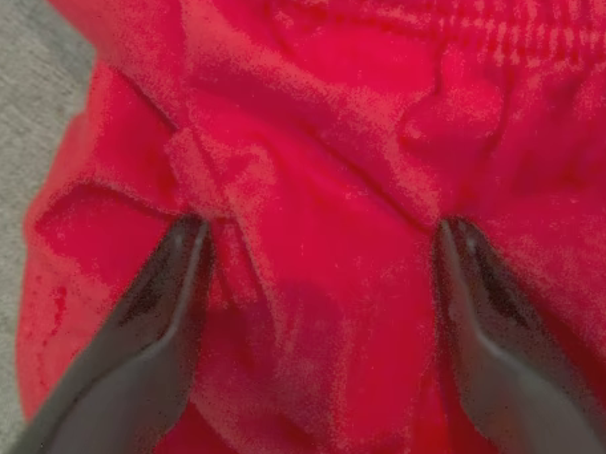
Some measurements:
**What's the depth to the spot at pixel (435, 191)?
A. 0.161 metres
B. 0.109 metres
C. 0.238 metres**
B.

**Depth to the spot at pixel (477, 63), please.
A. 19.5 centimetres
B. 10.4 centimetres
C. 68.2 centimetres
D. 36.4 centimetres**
B.

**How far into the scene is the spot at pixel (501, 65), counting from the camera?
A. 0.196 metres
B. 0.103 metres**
B.

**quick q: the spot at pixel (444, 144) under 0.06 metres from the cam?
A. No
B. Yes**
A.

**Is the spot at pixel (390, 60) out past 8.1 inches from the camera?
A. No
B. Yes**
A.

